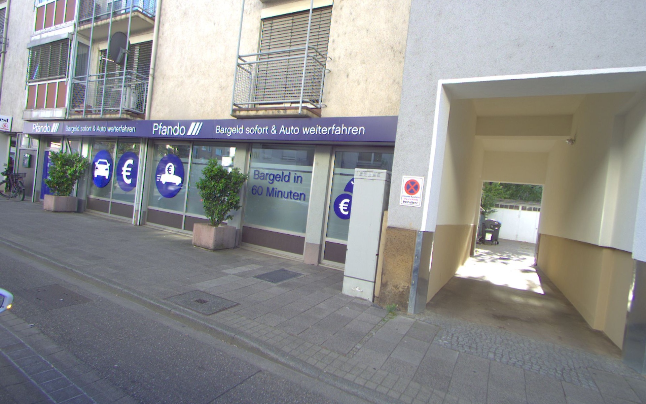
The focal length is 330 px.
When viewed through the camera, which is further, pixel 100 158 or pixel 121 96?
pixel 100 158

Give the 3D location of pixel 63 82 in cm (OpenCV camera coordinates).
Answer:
(-863, -408, 1096)

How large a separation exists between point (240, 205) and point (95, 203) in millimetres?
6424

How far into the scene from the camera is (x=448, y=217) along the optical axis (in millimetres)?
6259

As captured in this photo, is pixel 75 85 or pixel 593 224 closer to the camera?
pixel 593 224

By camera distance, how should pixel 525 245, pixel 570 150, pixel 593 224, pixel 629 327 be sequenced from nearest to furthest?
pixel 629 327, pixel 593 224, pixel 570 150, pixel 525 245

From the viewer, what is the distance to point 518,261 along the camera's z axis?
13.3 m

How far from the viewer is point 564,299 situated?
6.88 m

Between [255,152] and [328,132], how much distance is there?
2.53m

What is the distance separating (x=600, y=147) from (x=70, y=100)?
14004 millimetres

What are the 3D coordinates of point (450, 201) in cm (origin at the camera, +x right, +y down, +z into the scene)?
(238, -17, 626)

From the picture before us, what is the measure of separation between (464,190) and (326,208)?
360 centimetres

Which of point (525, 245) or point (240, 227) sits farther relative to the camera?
point (525, 245)

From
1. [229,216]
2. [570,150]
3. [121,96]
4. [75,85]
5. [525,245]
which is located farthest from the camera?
[525,245]

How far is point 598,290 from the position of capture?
5078 millimetres

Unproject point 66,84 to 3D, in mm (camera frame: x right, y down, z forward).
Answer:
(-8346, -3934, 10721)

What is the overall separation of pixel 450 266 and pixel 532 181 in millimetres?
7907

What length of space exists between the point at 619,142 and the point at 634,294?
7.31 ft

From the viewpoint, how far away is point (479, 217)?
13765mm

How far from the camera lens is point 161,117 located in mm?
9396

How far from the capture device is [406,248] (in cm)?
458

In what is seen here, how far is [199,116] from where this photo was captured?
8700 mm

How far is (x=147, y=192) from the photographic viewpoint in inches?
382
